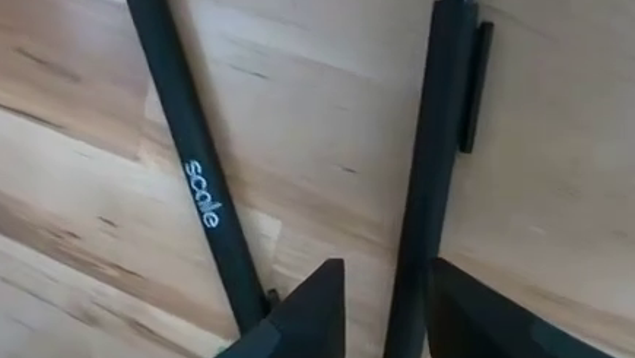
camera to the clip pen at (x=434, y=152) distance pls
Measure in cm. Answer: 11.0 cm
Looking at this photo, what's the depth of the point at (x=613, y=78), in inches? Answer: 4.0 in
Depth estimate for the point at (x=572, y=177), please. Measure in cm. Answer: 10.7 cm
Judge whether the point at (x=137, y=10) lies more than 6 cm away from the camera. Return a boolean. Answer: true
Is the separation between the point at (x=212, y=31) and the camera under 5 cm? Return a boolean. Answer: false
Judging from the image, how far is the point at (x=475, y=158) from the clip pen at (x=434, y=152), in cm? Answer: 1.1 cm
